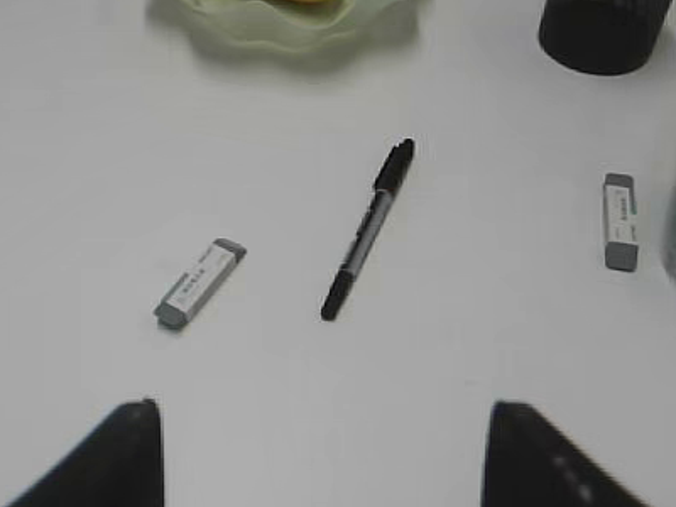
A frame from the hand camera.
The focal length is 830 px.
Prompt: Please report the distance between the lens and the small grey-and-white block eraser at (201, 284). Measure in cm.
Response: Maybe 42.4 centimetres.

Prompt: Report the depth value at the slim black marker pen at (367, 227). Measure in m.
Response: It's 0.457 metres away.

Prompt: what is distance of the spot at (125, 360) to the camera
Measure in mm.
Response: Estimated at 403 millimetres.

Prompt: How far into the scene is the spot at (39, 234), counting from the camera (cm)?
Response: I'd estimate 45.3 centimetres.

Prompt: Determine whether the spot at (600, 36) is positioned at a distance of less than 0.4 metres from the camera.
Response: no

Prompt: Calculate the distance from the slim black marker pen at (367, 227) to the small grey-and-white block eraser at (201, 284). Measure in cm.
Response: About 9.7 centimetres.

